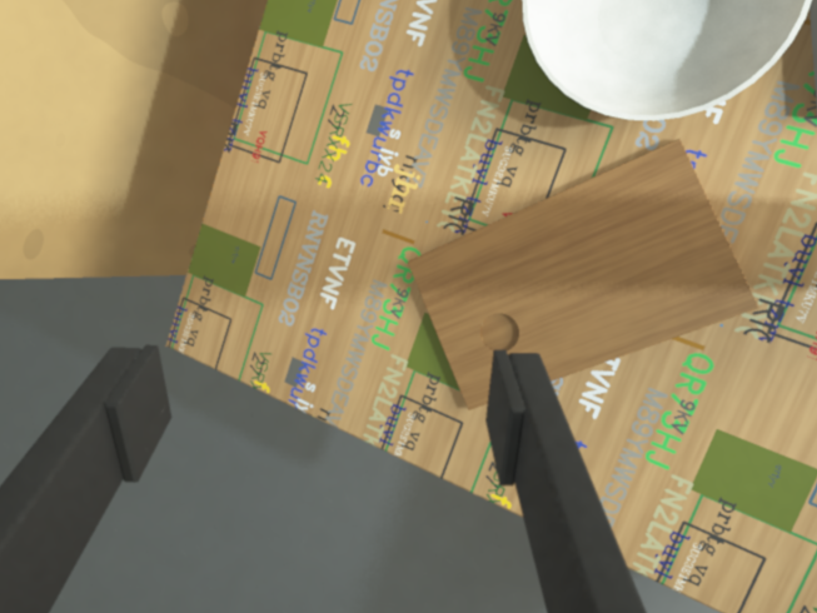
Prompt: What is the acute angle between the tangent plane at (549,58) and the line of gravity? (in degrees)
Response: 31°

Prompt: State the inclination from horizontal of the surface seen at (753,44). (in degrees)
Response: 50°

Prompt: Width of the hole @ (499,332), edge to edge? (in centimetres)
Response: 2.9 centimeters

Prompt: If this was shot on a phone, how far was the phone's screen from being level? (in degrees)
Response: 17°

